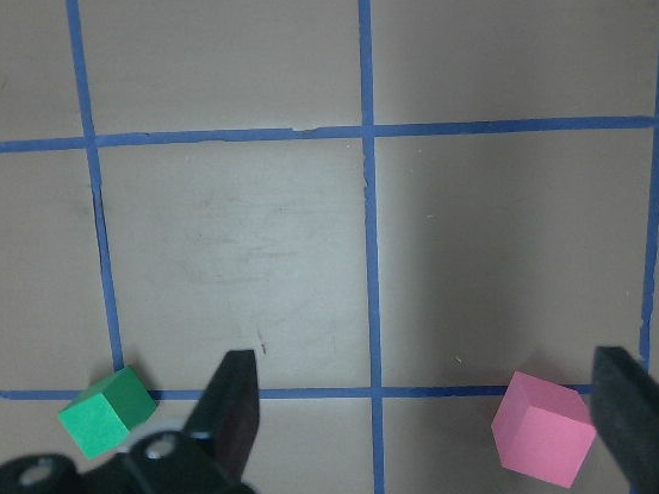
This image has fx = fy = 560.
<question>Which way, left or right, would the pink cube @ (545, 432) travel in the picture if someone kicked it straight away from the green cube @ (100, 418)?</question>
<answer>Right</answer>
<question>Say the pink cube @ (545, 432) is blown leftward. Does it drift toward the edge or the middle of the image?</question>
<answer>The middle</answer>
